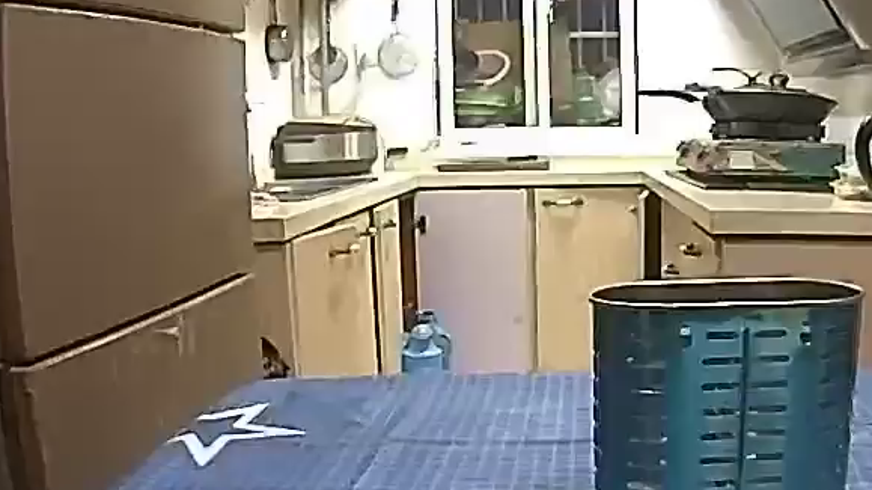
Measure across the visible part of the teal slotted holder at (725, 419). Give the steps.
True size ≈ 14.5 cm
Edges: (592, 419), (853, 419)
Size in pixels = 853 − 592 = 261 px
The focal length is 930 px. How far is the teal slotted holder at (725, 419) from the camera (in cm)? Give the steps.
Depth = focal length × true size / size in pixels = 930 × 14.5 / 261 = 51.7 cm
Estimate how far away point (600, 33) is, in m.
3.540
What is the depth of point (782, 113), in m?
2.197
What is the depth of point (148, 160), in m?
0.995
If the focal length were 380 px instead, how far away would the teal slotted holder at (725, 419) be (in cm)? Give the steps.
Depth = focal length × true size / size in pixels = 380 × 14.5 / 261 = 21.1 cm
